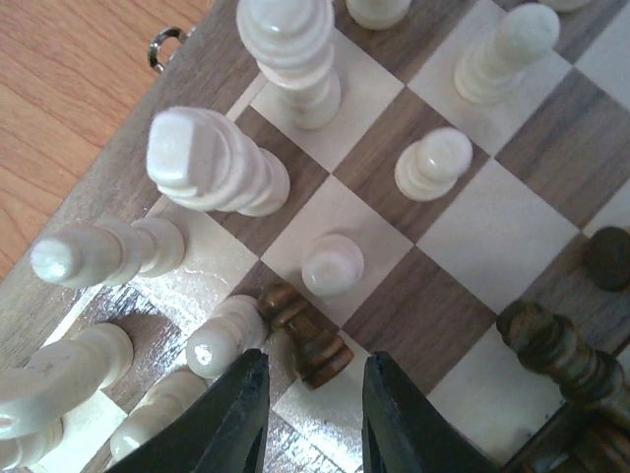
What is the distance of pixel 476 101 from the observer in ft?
0.324

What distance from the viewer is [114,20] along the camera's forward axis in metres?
0.133

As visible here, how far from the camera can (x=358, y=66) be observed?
10.3cm

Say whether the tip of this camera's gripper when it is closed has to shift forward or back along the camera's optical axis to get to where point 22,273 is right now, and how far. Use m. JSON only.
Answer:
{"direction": "forward", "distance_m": 0.018}

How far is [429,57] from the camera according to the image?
10.1 centimetres

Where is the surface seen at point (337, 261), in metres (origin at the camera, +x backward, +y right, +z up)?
(-0.079, 0.005, -0.006)

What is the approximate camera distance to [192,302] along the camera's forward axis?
0.359 feet

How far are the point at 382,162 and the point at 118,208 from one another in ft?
0.248

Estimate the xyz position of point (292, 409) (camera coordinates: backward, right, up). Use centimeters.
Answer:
(-10.8, -0.6, -4.9)

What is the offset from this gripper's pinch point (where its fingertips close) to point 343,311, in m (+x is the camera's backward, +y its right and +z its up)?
(-0.010, 0.006, 0.011)

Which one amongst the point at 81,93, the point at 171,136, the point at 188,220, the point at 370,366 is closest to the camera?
the point at 171,136

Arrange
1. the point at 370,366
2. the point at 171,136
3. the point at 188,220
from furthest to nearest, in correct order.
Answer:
the point at 188,220 → the point at 370,366 → the point at 171,136

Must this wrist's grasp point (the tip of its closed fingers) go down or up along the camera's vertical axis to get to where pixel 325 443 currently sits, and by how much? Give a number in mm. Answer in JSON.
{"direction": "down", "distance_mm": 26}

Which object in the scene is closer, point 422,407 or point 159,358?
point 422,407

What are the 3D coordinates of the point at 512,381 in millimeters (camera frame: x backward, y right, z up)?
(-103, 53, -40)

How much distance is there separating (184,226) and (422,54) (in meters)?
0.080

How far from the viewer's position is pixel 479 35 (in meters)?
0.100

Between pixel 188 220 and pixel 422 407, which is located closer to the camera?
pixel 422 407

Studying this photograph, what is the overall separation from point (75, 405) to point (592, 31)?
0.157 meters

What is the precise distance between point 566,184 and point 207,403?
10.0 cm

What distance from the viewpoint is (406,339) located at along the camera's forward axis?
10.5cm

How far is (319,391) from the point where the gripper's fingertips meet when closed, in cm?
1.6

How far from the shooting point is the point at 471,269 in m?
0.103

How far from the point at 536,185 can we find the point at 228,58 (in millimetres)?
90

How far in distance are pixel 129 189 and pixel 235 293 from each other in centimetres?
4.2

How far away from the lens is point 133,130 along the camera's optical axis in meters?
0.109

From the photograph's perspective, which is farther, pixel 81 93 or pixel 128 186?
pixel 81 93
